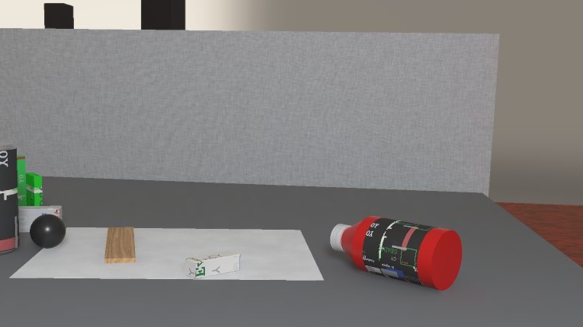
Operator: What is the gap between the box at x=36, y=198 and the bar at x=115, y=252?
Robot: 4.9 inches
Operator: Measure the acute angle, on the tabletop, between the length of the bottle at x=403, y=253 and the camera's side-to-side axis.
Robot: 42°
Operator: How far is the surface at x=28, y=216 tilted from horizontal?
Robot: 90°
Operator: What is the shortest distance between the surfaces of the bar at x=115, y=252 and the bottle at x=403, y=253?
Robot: 8.3 inches
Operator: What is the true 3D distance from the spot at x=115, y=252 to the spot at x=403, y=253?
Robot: 12.4 inches
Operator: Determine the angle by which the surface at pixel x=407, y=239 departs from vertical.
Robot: 39°
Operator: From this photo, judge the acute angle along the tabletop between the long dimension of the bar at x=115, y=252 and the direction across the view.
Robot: 76°
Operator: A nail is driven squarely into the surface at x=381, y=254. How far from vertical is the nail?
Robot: 90°
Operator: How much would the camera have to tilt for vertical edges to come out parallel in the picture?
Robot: 6°
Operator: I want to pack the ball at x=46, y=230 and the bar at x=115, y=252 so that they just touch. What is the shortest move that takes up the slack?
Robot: 1.9 inches
